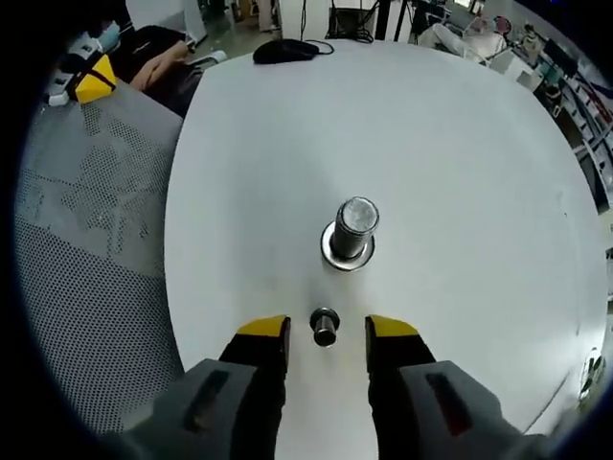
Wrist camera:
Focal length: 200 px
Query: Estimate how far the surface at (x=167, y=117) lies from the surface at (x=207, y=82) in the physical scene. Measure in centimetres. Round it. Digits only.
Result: 12
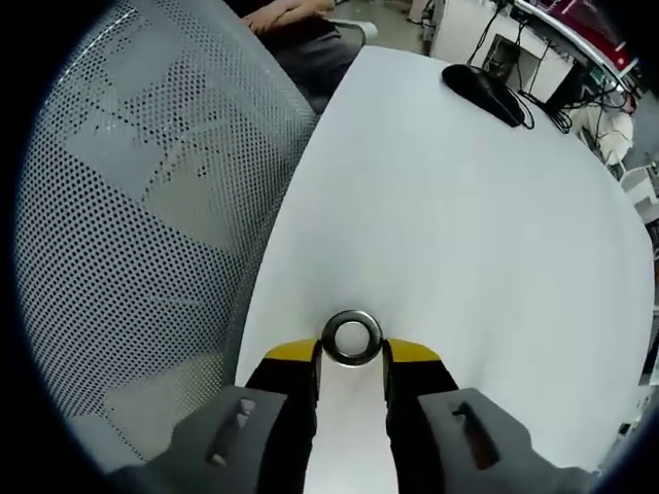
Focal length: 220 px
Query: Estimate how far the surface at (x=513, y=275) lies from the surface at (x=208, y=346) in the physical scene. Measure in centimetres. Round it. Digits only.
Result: 25
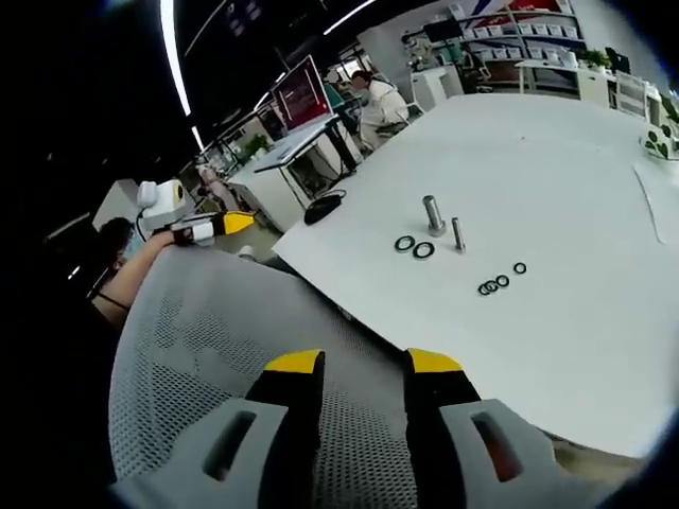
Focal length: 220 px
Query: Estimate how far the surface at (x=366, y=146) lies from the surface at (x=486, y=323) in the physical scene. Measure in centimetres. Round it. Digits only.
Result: 276
